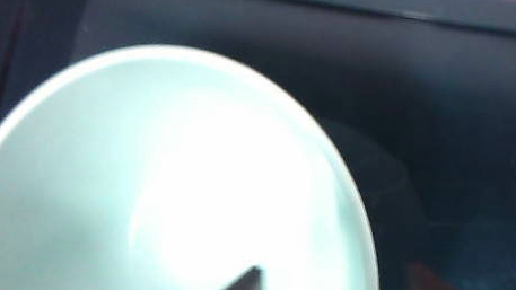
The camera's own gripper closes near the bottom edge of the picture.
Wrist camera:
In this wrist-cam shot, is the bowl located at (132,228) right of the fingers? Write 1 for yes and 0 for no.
0
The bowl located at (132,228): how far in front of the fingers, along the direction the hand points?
54 mm from the fingertips.
